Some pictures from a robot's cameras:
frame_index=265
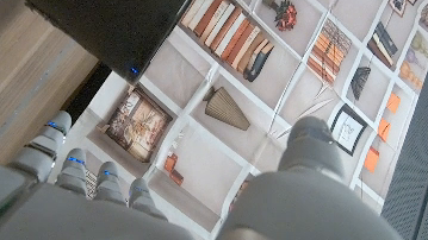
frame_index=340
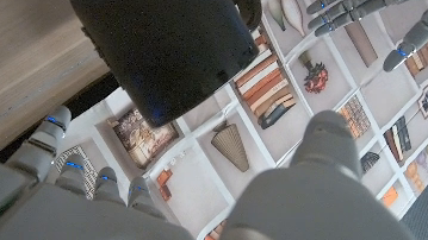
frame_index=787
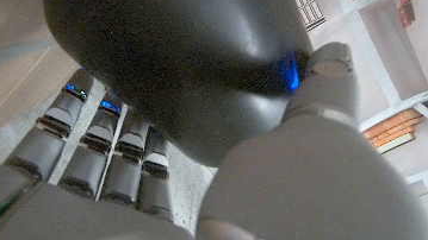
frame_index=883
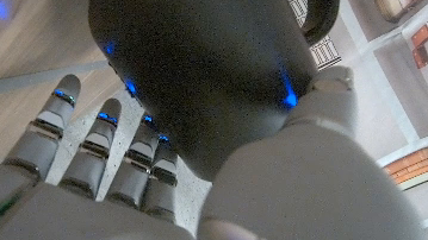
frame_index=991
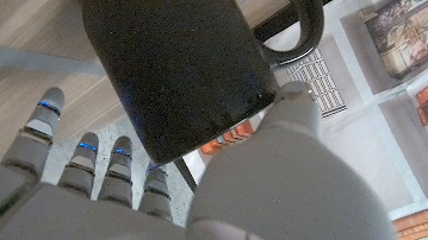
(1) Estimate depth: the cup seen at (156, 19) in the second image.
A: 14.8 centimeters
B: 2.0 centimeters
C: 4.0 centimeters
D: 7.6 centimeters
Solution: A
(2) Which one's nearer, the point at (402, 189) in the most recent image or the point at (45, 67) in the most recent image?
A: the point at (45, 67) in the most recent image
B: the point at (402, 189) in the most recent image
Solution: A
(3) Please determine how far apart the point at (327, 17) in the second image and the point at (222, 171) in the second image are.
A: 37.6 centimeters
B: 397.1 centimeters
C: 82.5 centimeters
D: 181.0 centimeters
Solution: A
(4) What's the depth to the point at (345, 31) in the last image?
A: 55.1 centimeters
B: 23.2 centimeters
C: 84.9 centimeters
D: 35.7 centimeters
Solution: A
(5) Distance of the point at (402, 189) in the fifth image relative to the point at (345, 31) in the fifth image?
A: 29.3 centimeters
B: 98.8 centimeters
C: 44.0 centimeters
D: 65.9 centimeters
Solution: A
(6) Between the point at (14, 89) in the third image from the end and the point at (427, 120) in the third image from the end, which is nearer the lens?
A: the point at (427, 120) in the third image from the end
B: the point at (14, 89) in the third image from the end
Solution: B
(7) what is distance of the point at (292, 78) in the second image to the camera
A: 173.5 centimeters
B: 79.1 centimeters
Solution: B
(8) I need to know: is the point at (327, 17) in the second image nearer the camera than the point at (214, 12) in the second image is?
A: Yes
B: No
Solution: B
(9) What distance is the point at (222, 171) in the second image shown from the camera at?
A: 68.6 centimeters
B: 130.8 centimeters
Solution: A
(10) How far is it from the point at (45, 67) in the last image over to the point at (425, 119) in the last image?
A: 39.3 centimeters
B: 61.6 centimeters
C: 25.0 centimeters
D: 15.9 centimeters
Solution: B
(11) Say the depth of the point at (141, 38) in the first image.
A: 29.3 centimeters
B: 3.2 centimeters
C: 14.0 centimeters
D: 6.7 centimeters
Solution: C
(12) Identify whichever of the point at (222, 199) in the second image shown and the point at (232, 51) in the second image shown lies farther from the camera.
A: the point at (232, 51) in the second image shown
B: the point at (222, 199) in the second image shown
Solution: B
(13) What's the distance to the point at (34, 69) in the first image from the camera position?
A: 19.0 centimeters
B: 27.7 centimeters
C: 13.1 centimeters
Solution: B
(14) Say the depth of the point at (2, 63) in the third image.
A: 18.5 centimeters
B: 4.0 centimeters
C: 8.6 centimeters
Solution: A
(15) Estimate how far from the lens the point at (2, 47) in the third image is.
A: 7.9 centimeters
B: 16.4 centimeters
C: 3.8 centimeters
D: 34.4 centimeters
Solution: B
